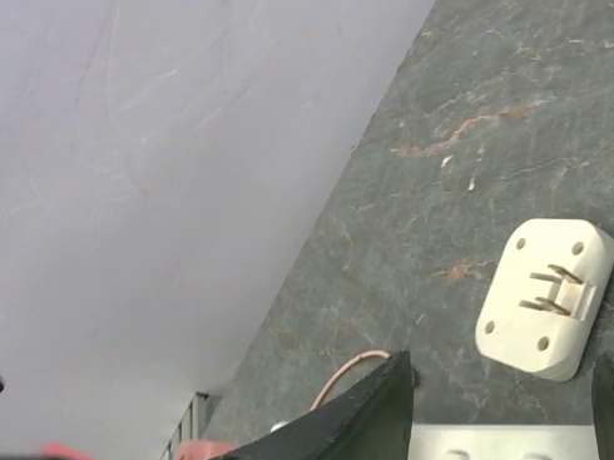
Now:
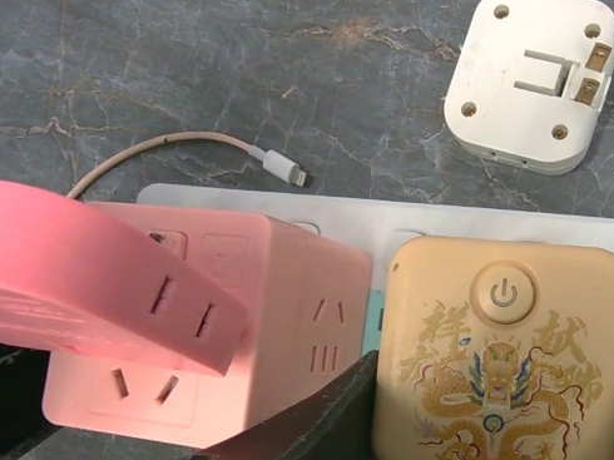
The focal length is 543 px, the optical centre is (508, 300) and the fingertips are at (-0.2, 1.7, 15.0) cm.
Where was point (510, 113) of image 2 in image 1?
[514, 329]
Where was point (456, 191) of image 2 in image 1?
[495, 396]
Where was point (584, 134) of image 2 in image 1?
[565, 344]
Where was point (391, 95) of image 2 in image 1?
[470, 316]
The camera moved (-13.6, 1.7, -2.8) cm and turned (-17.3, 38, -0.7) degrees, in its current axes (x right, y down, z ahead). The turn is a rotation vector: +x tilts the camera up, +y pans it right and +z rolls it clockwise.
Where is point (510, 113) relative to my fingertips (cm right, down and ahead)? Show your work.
Match in image 1: (514, 329)
Lens distortion: small
With the camera's turn undone = (514, 329) rotated by (17.3, -38, 0.7) degrees = (82, 137)
Parallax in x = 82 - 510 = -428 px
Pixels from centre = 82 - 508 = -426 px
Depth = (focal length * move right - pixels from centre * move ahead) / parallax = (543 * (-13.6) - (-426) * (-2.8)) / (-428) = (-7384.8 - 1192.8) / (-428) = -8577.6 / (-428) = 20.0 cm
Right of the camera = (x - centre x) * depth / focal length = (510 - 508) * 20.0 / 543 = 0.1 cm
Down from the camera = (y - centre y) * depth / focal length = (113 - 300) * 20.0 / 543 = -6.9 cm
From the fingertips = (right, down, depth) - fingertips = (0.1, -6.9, 20.0) - (-0.2, 1.7, 15.0) = (0.3, -8.6, 5.0) cm
Between the fingers? no
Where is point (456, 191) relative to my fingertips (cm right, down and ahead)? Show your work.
Match in image 1: (495, 396)
Lens distortion: small
With the camera's turn undone = (495, 396) rotated by (17.3, -38, 0.7) degrees = (61, 224)
Parallax in x = 61 - 456 = -395 px
Pixels from centre = 61 - 508 = -447 px
Depth = (focal length * move right - pixels from centre * move ahead) / parallax = (543 * (-13.6) - (-447) * (-2.8)) / (-395) = (-7384.8 - 1251.6) / (-395) = -8636.4 / (-395) = 21.9 cm
Right of the camera = (x - centre x) * depth / focal length = (456 - 508) * 21.9 / 543 = -2.1 cm
Down from the camera = (y - centre y) * depth / focal length = (191 - 300) * 21.9 / 543 = -4.4 cm
From the fingertips = (right, down, depth) - fingertips = (-2.1, -4.4, 21.9) - (-0.2, 1.7, 15.0) = (-1.9, -6.1, 6.9) cm
Between the fingers? no
